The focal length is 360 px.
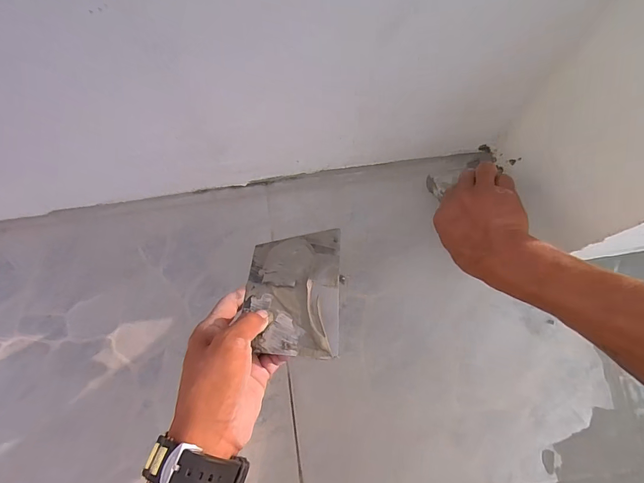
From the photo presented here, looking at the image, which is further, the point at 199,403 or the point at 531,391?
the point at 531,391

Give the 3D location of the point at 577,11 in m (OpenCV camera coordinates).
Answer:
(0.226, -0.203, 0.317)

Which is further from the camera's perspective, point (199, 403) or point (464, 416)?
point (464, 416)

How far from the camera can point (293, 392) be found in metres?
0.433

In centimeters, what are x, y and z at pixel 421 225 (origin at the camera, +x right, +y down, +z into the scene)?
(12.9, -2.0, 46.4)

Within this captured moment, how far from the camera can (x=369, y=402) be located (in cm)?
43.4

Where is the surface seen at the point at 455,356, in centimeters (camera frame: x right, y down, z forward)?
(16.5, 14.2, 43.8)

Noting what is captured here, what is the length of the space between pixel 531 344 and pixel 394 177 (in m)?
0.271

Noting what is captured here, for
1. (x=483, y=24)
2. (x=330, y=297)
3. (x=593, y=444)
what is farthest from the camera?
(x=593, y=444)

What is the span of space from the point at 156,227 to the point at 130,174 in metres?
0.075

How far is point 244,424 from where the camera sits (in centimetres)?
26.7

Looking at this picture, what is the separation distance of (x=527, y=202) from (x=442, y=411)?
28.2 centimetres

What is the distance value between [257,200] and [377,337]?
0.242 meters

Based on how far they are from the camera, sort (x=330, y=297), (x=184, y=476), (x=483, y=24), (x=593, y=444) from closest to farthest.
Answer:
1. (x=184, y=476)
2. (x=330, y=297)
3. (x=483, y=24)
4. (x=593, y=444)

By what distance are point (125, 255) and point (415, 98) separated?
41.4cm

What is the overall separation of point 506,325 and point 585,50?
0.300m

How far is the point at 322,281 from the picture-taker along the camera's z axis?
34.0 cm

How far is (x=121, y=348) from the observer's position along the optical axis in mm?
441

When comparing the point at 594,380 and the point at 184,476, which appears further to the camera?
the point at 594,380

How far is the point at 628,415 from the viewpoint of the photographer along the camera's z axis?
0.423 m

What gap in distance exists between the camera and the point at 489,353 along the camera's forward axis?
437 mm

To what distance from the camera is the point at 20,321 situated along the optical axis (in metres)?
0.447

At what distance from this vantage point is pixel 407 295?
457 mm
